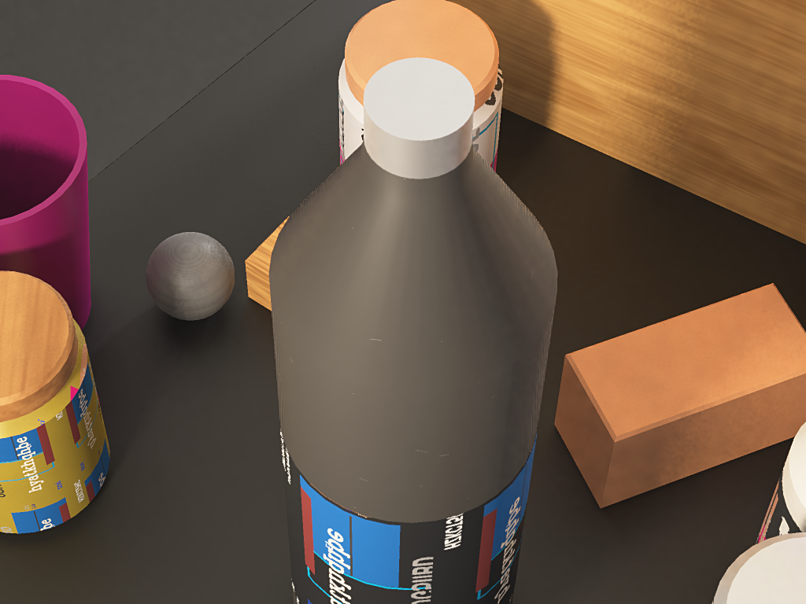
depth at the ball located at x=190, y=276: 79.1 cm
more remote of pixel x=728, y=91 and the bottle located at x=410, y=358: pixel x=728, y=91
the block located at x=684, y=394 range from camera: 73.4 cm
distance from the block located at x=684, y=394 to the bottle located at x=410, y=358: 24.4 cm
